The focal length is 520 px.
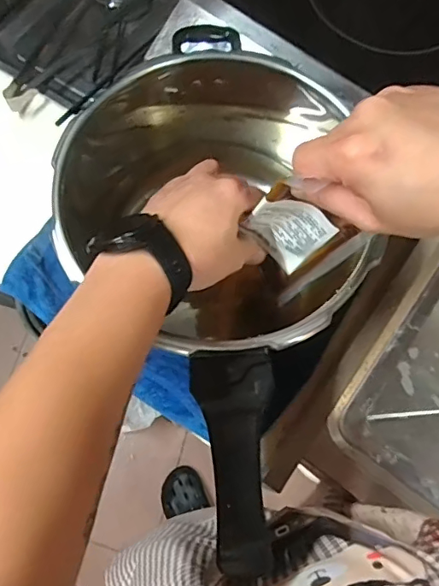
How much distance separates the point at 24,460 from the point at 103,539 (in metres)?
1.087

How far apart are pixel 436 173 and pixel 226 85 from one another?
11.85 inches

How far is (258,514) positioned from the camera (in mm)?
363

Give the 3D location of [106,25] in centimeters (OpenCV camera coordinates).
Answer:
(-15.7, -37.1, 70.7)

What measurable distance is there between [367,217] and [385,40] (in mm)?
410

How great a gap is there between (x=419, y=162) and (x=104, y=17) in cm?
60.9

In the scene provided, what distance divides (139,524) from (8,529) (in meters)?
1.116

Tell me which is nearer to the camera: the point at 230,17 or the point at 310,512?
the point at 310,512

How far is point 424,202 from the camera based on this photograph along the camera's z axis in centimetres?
26.9

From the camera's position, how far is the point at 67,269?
403mm

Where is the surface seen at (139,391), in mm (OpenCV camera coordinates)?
(-87, 106, 554)

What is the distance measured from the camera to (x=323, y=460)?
565 mm

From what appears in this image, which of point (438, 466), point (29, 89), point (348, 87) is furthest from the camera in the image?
point (438, 466)

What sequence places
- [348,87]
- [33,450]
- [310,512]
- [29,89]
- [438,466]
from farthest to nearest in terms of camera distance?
[438,466] > [29,89] > [348,87] > [310,512] > [33,450]

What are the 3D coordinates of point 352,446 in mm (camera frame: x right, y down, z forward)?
(147, 172, 584)

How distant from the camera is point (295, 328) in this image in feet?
1.309

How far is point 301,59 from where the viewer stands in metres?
0.571

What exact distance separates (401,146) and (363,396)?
391 millimetres

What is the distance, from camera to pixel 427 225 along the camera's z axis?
0.914ft

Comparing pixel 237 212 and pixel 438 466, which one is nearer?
pixel 237 212

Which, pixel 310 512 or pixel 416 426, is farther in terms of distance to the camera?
pixel 416 426

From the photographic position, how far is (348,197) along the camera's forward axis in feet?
0.978

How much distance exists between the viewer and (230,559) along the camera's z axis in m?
0.352
